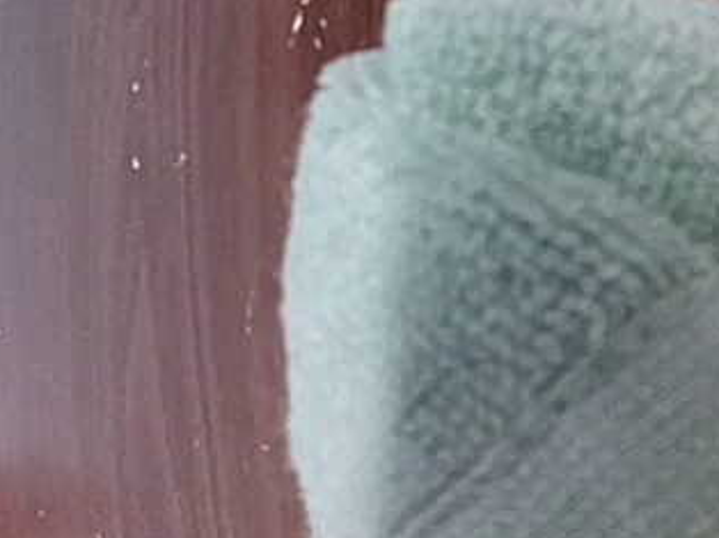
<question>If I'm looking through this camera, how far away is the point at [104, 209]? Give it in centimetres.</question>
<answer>Approximately 22.4 centimetres.</answer>
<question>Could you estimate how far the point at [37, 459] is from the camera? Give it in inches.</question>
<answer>It's about 11.2 inches away.</answer>
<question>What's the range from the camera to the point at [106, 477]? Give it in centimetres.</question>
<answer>Its depth is about 23.6 centimetres.</answer>
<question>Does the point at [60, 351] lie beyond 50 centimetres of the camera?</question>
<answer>no</answer>
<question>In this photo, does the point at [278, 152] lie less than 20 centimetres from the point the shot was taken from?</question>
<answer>yes</answer>
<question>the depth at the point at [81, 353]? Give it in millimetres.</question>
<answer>242 millimetres, roughly.</answer>
